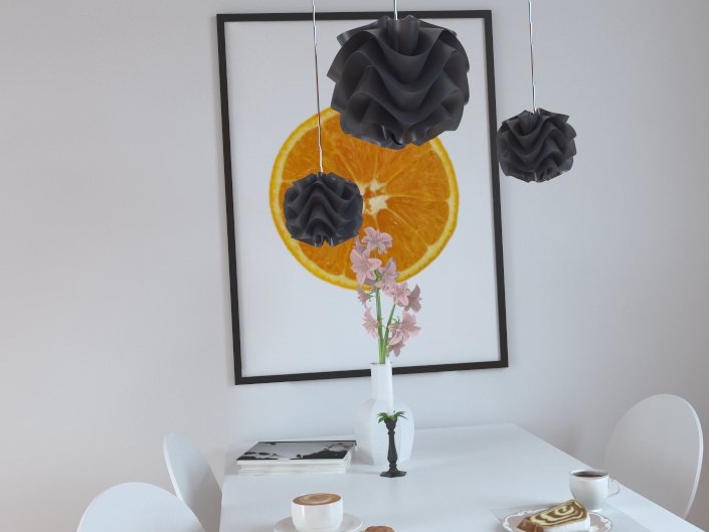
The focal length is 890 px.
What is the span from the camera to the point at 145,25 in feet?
8.25

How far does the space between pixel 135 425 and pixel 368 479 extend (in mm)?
815

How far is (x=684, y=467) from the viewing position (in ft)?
7.28

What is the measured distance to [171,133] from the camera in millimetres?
2522

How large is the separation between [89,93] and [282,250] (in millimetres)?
696

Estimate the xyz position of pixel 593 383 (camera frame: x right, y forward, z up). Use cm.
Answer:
(72, 268, -35)

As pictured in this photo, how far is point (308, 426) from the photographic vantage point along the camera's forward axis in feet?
8.42

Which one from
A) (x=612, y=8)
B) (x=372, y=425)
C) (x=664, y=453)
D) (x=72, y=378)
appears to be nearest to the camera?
(x=372, y=425)

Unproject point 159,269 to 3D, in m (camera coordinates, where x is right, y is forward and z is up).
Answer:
(-0.55, 2.51, -0.01)

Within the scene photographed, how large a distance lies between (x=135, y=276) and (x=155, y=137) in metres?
0.40

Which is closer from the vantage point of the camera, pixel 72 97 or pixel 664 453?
pixel 664 453

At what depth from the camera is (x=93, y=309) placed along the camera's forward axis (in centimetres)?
249

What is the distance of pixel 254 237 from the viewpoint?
8.33 ft

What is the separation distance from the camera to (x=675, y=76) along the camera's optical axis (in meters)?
2.71

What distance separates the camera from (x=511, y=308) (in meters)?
2.65

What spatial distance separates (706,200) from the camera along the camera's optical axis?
2725mm

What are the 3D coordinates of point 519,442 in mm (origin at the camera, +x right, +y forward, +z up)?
(431, 2326, -462)

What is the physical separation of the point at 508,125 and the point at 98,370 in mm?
1336

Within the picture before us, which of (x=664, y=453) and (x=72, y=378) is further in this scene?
(x=72, y=378)

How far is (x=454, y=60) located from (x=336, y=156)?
0.77m

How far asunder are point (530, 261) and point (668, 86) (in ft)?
2.24

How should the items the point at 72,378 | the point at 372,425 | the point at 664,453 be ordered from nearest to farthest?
1. the point at 372,425
2. the point at 664,453
3. the point at 72,378

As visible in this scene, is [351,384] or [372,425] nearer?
[372,425]
